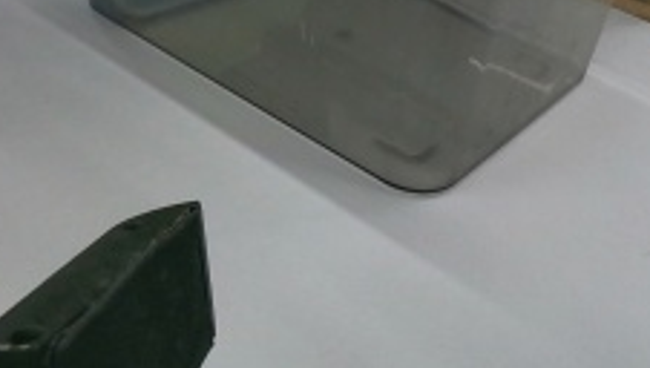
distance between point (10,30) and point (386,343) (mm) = 243
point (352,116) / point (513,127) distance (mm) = 78
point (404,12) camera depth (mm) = 201
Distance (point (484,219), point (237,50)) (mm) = 124
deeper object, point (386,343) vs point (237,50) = point (237,50)
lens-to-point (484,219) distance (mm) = 233
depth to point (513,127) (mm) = 269
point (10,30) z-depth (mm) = 321
